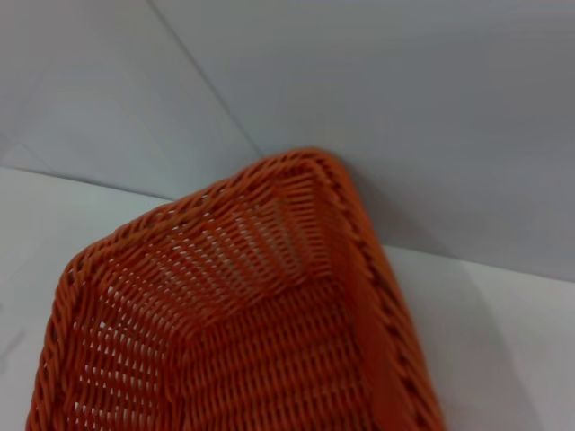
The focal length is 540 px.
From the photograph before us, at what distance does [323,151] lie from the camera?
32.3 cm

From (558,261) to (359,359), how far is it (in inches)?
5.33

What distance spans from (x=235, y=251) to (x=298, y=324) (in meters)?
0.071

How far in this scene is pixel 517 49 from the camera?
0.198m

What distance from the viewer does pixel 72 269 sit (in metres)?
0.390

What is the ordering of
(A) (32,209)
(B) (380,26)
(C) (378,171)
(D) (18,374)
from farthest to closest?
1. (A) (32,209)
2. (D) (18,374)
3. (C) (378,171)
4. (B) (380,26)

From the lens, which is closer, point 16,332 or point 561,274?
point 561,274

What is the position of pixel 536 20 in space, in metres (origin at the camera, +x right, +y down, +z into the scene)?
(0.081, -0.066, 0.184)

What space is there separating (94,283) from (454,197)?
0.826 feet

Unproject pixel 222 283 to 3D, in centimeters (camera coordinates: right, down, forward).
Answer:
(-5.4, 5.1, 41.6)

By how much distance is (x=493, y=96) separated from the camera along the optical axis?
8.78 inches

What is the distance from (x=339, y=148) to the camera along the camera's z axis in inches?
12.32

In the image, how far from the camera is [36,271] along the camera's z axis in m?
0.615

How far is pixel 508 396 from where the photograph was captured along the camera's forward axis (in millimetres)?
311

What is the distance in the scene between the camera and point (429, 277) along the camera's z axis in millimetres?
378

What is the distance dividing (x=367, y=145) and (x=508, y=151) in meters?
0.076

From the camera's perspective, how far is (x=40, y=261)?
623 millimetres

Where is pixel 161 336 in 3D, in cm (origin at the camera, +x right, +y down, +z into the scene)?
(-10.3, 9.3, 42.5)

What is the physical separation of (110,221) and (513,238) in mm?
435

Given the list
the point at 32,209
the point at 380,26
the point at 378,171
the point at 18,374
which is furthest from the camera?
the point at 32,209

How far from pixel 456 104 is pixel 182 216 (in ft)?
0.642

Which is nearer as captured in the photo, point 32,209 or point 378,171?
point 378,171

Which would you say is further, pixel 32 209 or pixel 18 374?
pixel 32 209
